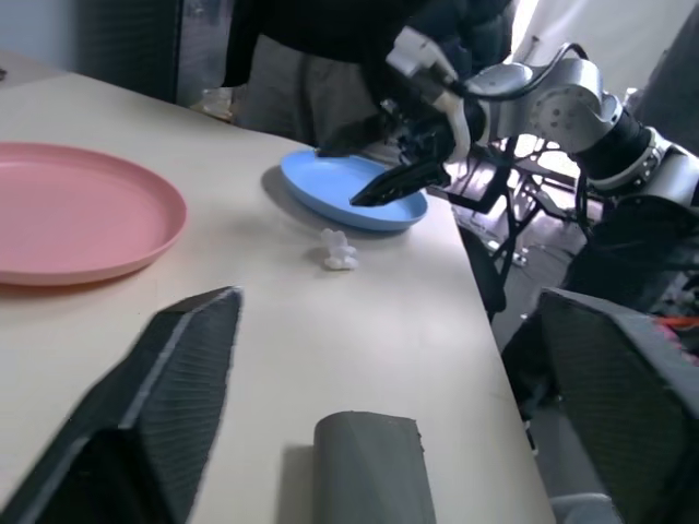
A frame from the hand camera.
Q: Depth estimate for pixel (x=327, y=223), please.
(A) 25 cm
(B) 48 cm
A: B
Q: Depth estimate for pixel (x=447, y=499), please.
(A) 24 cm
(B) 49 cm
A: A
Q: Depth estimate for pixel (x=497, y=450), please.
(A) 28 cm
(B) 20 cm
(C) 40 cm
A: A
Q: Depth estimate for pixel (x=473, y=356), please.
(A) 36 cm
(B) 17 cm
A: A
